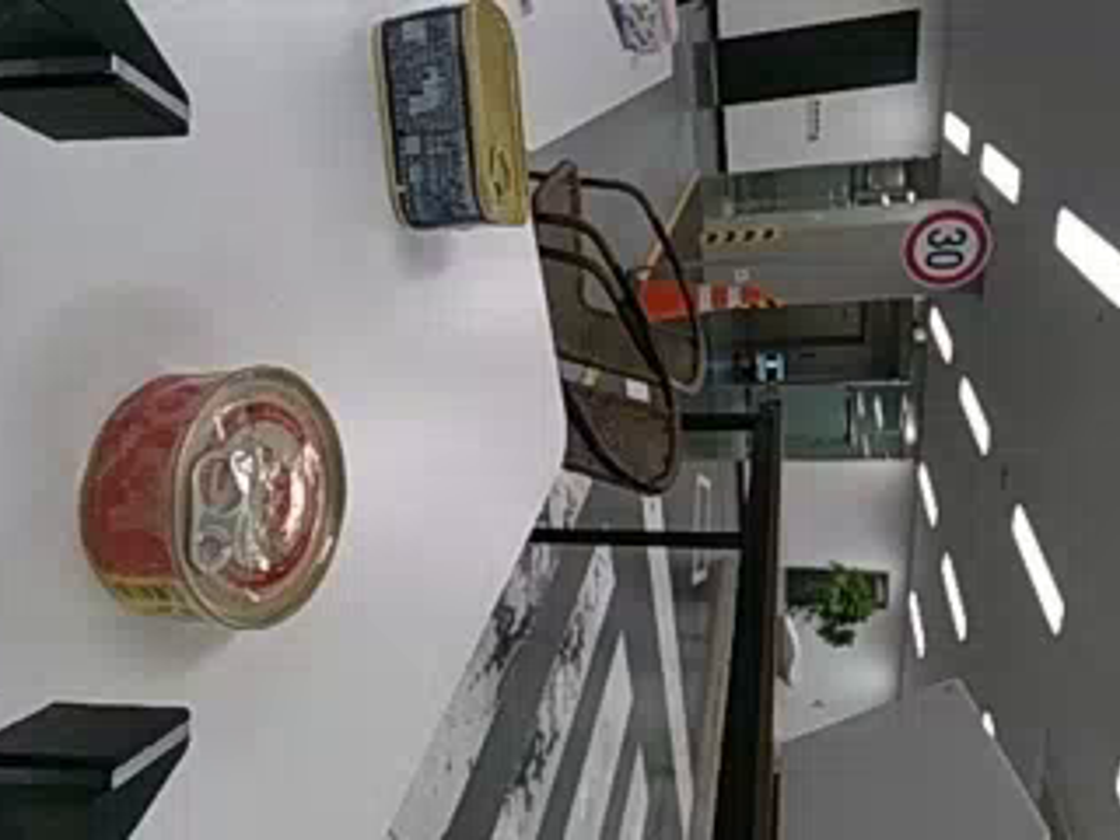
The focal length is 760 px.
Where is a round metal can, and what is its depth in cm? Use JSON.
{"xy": [211, 488], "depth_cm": 20.4}
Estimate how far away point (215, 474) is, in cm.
20.5
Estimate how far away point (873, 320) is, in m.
8.365
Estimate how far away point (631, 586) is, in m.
4.019
